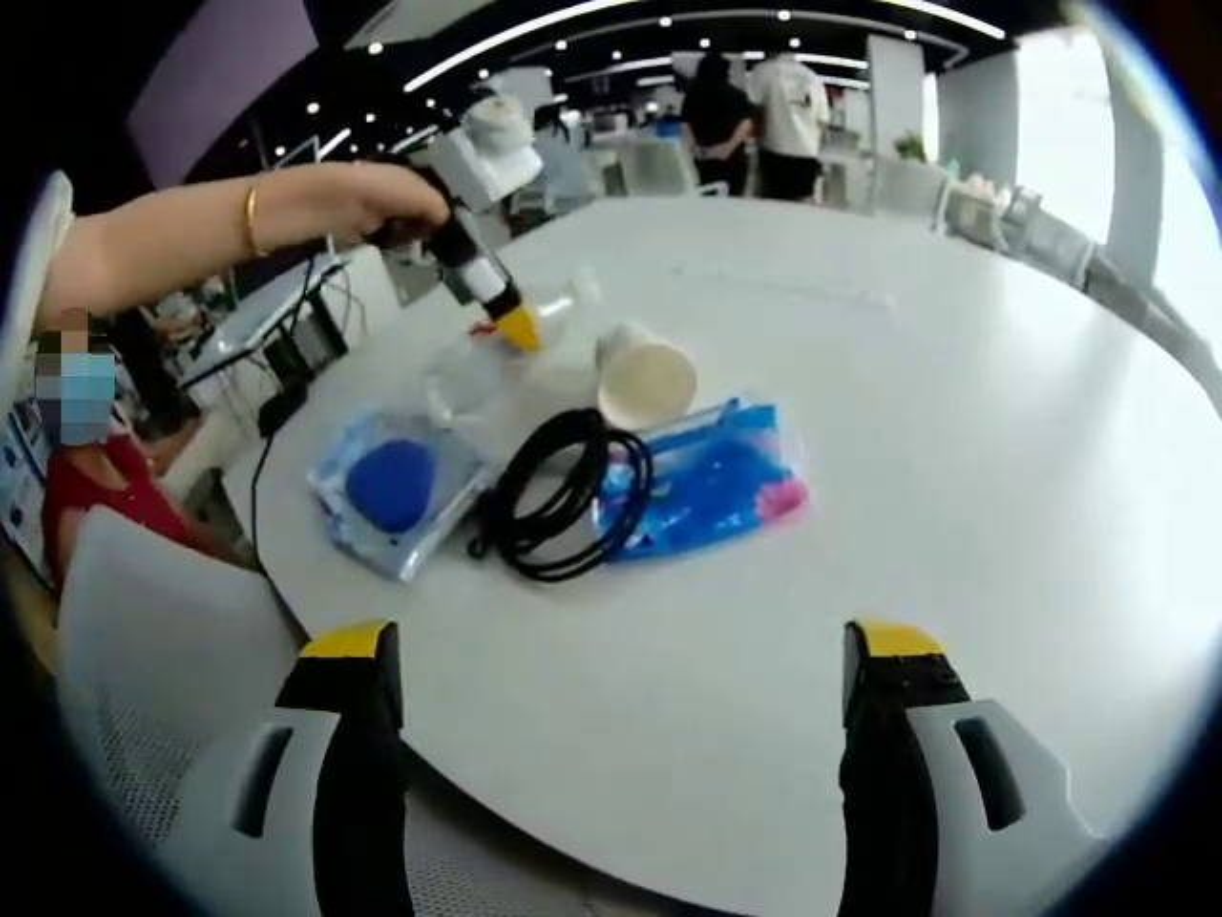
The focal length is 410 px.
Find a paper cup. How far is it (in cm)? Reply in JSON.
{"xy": [646, 377], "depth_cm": 28.0}
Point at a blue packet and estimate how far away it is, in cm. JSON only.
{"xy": [728, 482], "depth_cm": 23.1}
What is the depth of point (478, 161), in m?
0.200
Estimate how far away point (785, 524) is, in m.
0.223
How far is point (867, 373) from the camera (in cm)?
31.1
